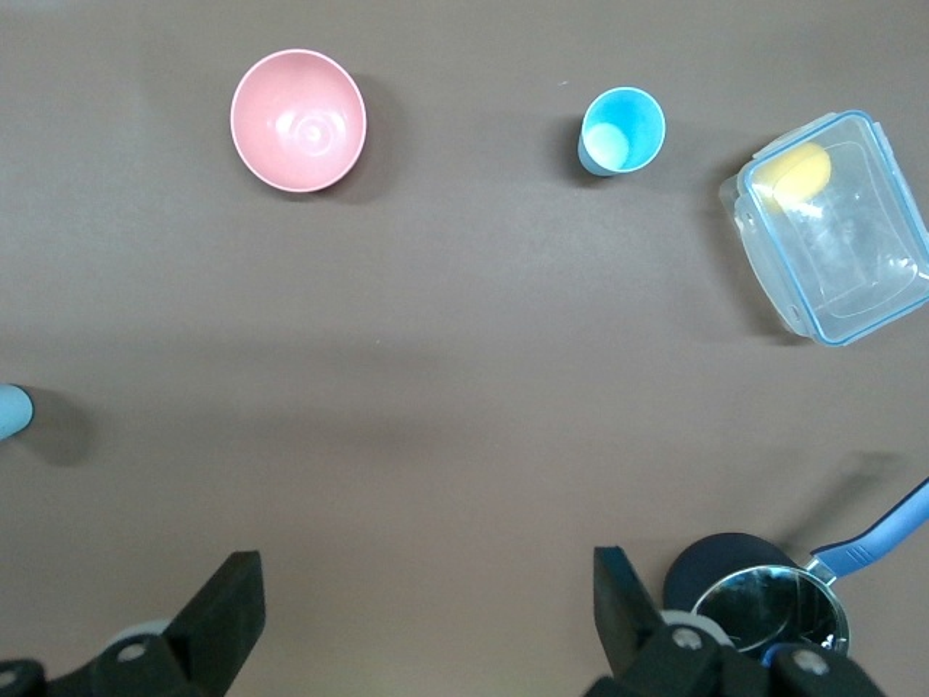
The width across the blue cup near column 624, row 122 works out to 0.085 m.
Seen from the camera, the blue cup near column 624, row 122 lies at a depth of 0.565 m.
